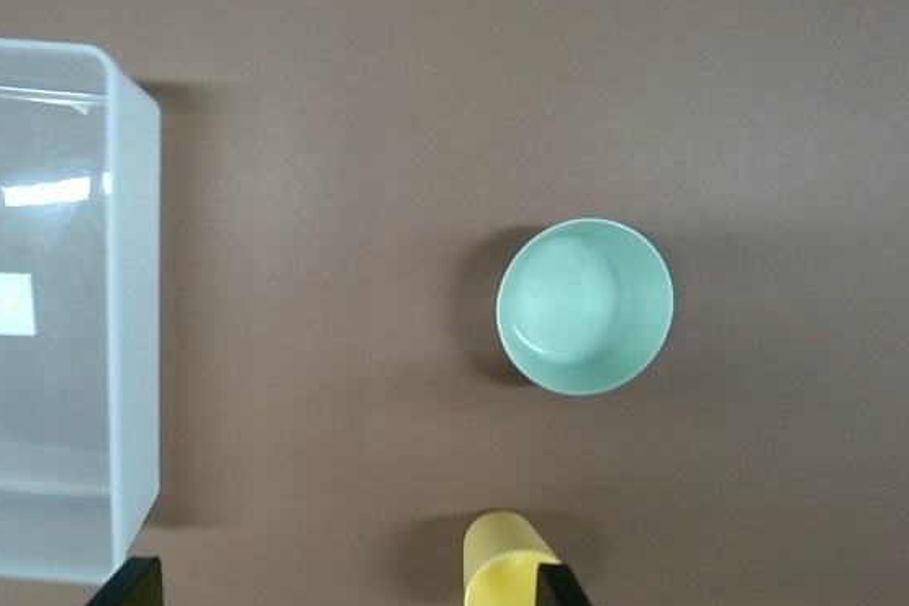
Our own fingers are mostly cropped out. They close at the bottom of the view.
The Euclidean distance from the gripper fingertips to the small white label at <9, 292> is 0.418 meters.
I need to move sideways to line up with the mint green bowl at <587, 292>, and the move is 0.155 meters to the right.
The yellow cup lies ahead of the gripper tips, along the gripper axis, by 0.257 meters.
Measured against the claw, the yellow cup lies right.
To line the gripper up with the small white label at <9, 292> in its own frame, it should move 0.271 meters to the left and 0.084 meters up.
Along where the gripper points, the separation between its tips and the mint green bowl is 0.312 meters.
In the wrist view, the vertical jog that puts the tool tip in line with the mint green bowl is 0.083 meters up.
